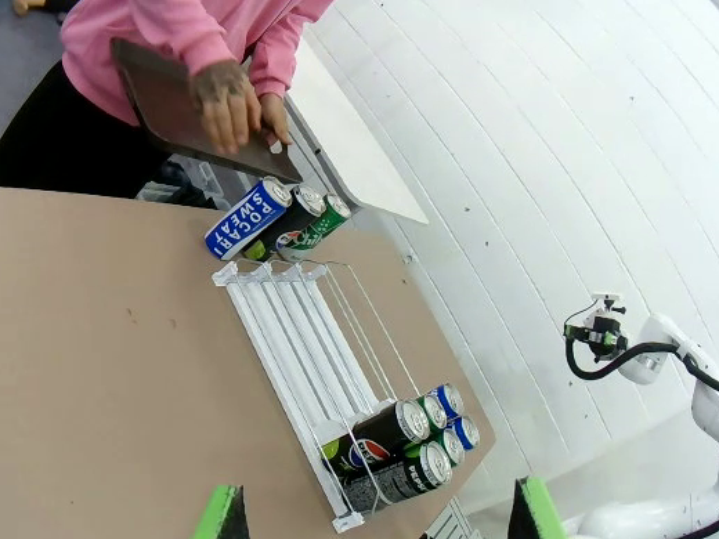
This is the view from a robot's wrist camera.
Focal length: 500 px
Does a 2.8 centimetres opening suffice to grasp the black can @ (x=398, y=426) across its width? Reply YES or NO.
NO.
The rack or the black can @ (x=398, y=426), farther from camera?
The rack.
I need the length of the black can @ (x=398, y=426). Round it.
14 centimetres.
